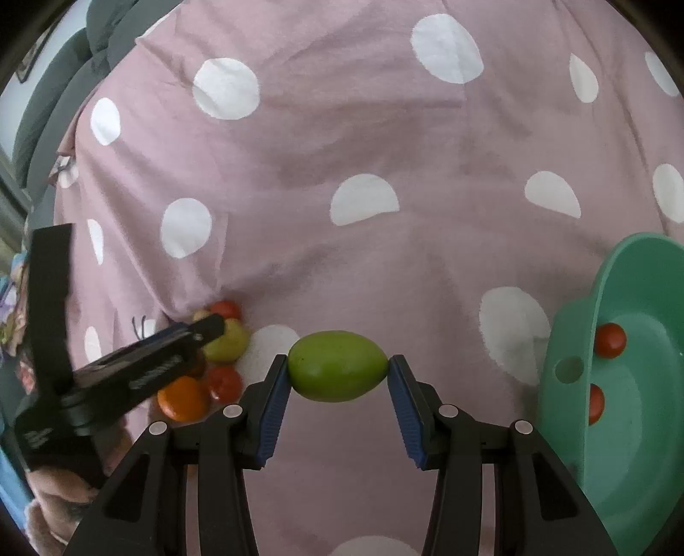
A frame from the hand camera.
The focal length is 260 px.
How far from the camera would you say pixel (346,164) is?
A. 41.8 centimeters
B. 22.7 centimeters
B.
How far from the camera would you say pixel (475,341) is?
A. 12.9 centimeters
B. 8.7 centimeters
A.
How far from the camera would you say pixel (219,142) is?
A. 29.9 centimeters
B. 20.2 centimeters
B.
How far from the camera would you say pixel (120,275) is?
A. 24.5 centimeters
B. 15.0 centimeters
A.
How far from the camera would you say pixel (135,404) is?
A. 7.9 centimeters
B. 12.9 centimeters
A.
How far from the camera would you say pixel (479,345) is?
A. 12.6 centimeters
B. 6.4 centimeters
A.
